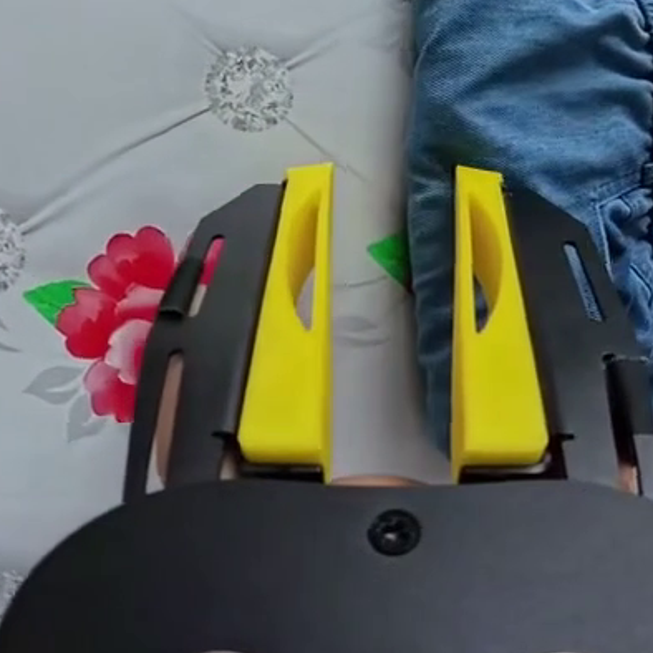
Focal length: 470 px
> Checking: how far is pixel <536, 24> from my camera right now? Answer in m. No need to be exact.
Depth: 0.16 m.
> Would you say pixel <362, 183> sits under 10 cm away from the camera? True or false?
false
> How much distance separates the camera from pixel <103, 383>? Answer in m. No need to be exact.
About 0.19 m.
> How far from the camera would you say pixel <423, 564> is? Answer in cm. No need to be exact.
Maybe 5 cm.
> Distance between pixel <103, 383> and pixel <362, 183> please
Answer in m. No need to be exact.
It comes to 0.14 m.
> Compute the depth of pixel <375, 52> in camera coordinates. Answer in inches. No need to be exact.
8 in from the camera.
